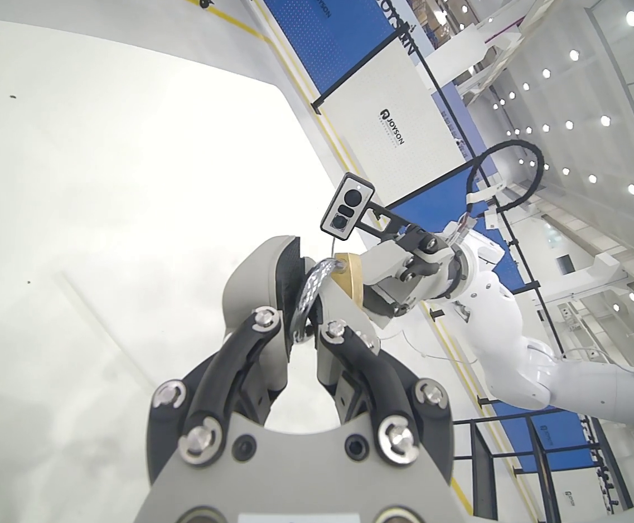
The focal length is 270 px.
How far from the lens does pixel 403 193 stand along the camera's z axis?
117.99 inches

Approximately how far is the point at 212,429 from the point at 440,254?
0.214 m

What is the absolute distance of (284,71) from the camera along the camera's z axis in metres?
2.774

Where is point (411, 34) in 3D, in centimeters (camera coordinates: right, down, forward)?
(85.1, -204.4, 234.0)

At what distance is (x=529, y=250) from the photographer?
196.61 inches

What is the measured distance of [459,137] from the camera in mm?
2557

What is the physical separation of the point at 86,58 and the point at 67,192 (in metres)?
0.182

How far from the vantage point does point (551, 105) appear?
506.5 cm

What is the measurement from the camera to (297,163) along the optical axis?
587 millimetres

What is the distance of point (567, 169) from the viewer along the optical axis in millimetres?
5492

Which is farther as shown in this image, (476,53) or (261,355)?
(476,53)

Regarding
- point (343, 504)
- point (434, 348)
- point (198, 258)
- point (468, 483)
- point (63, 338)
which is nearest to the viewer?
point (343, 504)

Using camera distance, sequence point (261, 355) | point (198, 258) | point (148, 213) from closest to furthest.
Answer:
point (261, 355), point (148, 213), point (198, 258)

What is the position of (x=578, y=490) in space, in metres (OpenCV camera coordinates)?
(3.409, 2.970, 3.096)

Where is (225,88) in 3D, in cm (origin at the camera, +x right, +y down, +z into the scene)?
(-16.3, -30.8, 46.4)

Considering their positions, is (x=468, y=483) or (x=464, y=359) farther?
(x=464, y=359)

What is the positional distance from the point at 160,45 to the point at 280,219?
5.753 feet

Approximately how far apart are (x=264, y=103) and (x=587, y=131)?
676.6 centimetres

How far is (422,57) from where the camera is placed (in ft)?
7.737

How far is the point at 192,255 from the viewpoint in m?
0.290

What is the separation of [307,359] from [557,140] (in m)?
7.561

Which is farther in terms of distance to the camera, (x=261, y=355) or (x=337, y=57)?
(x=337, y=57)

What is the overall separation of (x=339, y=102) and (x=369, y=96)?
0.328m
